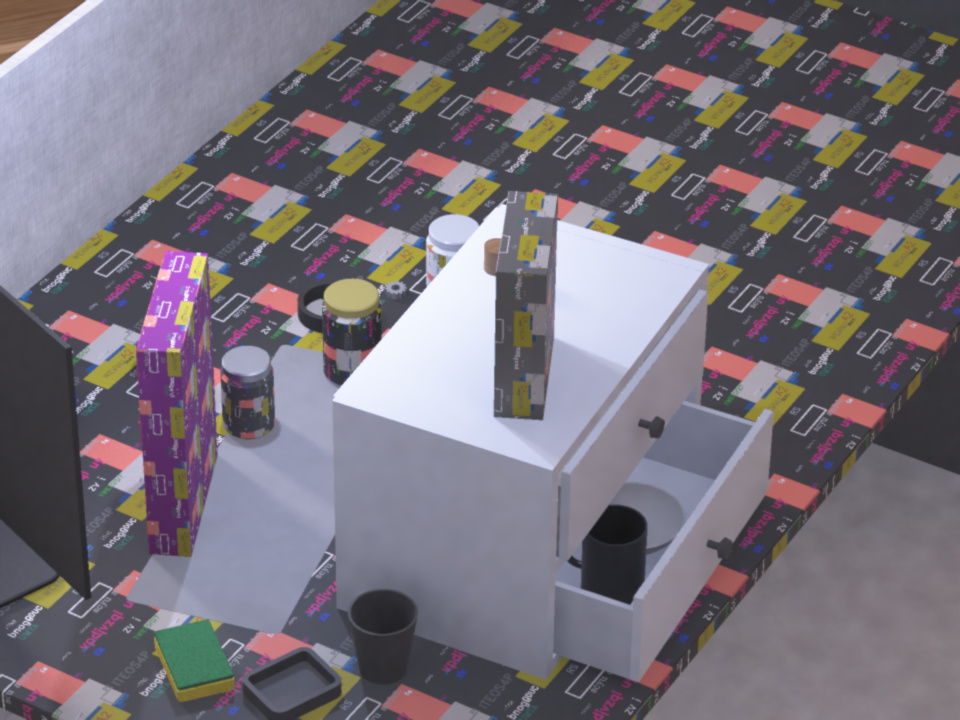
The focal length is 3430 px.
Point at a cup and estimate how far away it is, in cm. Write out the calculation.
Location: (383, 634)
Opposite edges: (383, 589), (383, 684)
Size in the image = 684 - 589 = 95 px
True size ≈ 11.4 cm
Depth = focal length · true size / size in the image = 3430 · 11.4 / 95 = 411.6 cm
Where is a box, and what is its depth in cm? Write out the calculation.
Location: (525, 305)
Opposite edges: (521, 418), (528, 192)
Size in the image = √((528 - 521)² + (418 - 192)²) = 226 px
True size ≈ 26.5 cm
Depth = focal length · true size / size in the image = 3430 · 26.5 / 226 = 402.2 cm
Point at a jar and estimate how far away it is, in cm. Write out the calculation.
Location: (247, 392)
Opposite edges: (245, 346), (249, 438)
Size in the image = √((249 - 245)² + (438 - 346)²) = 92 px
True size ≈ 12.2 cm
Depth = focal length · true size / size in the image = 3430 · 12.2 / 92 = 454.8 cm
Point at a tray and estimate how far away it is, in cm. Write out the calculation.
Location: (292, 685)
Opposite edges: (253, 704), (329, 666)
Size in the image = √((329 - 253)² + (704 - 666)²) = 85 px
True size ≈ 10.6 cm
Depth = focal length · true size / size in the image = 3430 · 10.6 / 85 = 427.7 cm
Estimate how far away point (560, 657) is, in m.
4.17
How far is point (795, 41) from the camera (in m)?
5.30
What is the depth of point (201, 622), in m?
4.18
